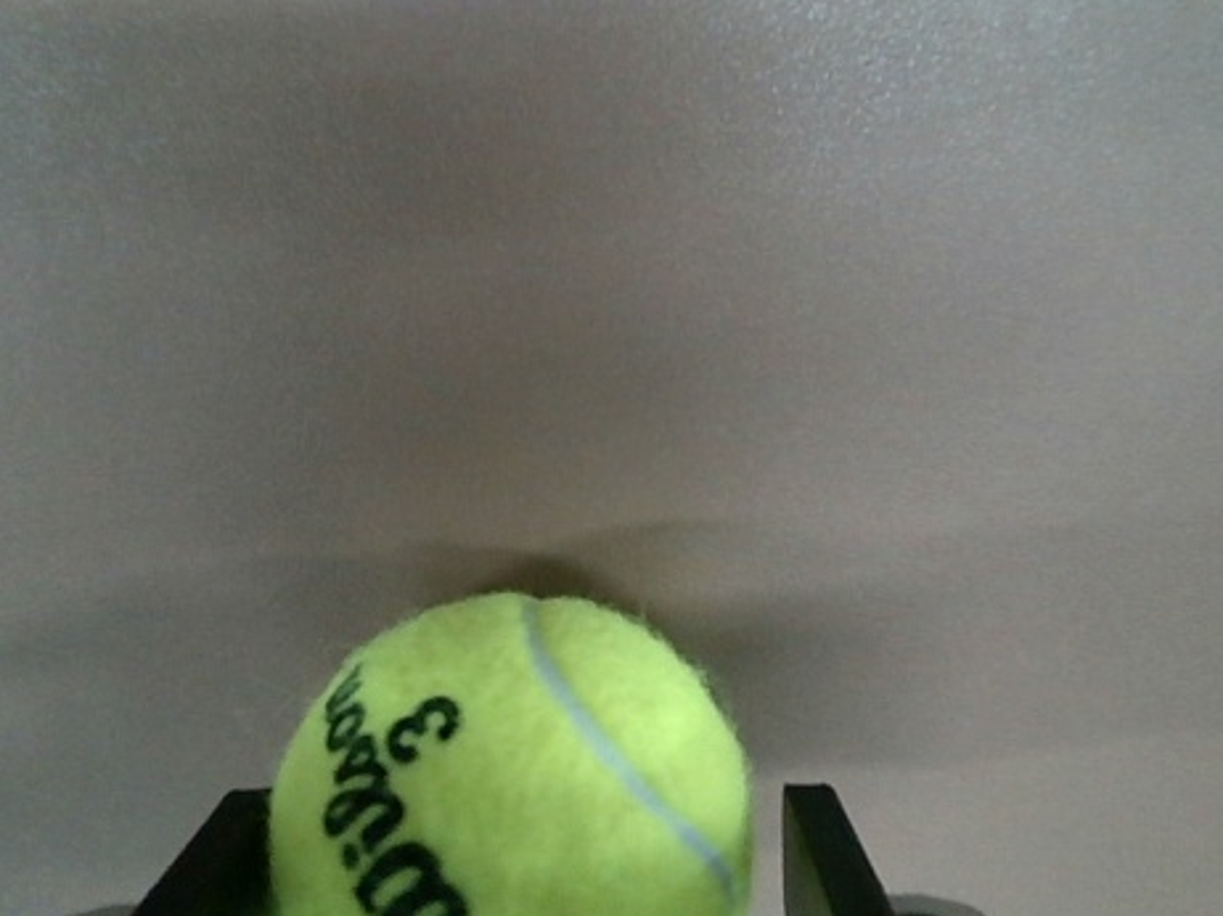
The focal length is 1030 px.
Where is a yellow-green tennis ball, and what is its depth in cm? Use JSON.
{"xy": [514, 798], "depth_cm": 12.1}
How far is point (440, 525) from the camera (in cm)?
16.5
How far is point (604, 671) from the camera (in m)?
0.14
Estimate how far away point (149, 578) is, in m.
0.17
